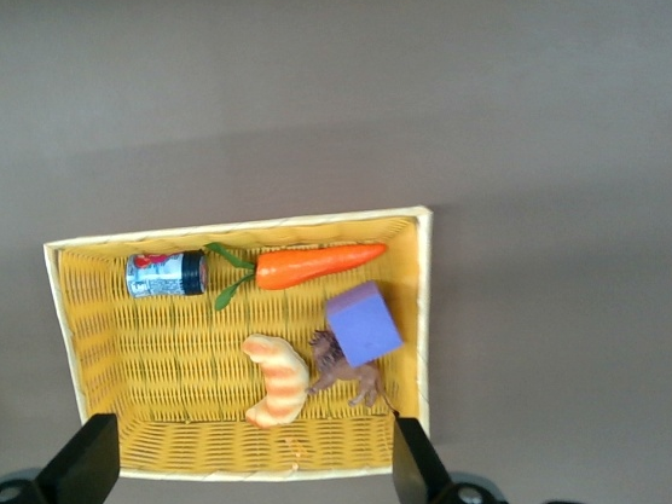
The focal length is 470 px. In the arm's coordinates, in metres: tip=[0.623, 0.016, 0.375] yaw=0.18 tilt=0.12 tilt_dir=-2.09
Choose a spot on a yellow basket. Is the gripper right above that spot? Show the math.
Yellow basket: pixel (161, 363)
Spot straight below the gripper: (303, 243)
Error right in the image ≈ -0.174 m
Error up in the image ≈ -0.150 m
Image right, in the arm's axes = (cos(yaw), sin(yaw)) = (cos(0.18), sin(0.18)) = (0.984, 0.179)
Image up, in the arm's axes = (-sin(yaw), cos(yaw)) = (-0.179, 0.984)
Move = error right × image right + error up × image up = -0.174 × (0.984, 0.179) + (-0.150) × (-0.179, 0.984) = (-0.144, -0.179) m
New position = tip + move = (0.623, 0.016) + (-0.144, -0.179) = (0.479, -0.163) m
Distance to move = √((-0.144)² + (-0.179)²) = 0.230 m
Lined up (within 0.02 m)? 0.230 ≥ 0.02, so no
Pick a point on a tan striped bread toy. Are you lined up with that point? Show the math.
Tan striped bread toy: pixel (284, 370)
Spot straight below the gripper: (303, 243)
Error right in the image ≈ -0.020 m
Error up in the image ≈ -0.139 m
Image right, in the arm's axes = (cos(yaw), sin(yaw)) = (cos(0.18), sin(0.18)) = (0.984, 0.179)
Image up, in the arm's axes = (-sin(yaw), cos(yaw)) = (-0.179, 0.984)
Move = error right × image right + error up × image up = -0.020 × (0.984, 0.179) + (-0.139) × (-0.179, 0.984) = (0.005, -0.140) m
New position = tip + move = (0.623, 0.016) + (0.005, -0.140) = (0.628, -0.124) m
Distance to move = √(0.005² + (-0.140)²) = 0.140 m
Lined up (within 0.02 m)? 0.140 ≥ 0.02, so no
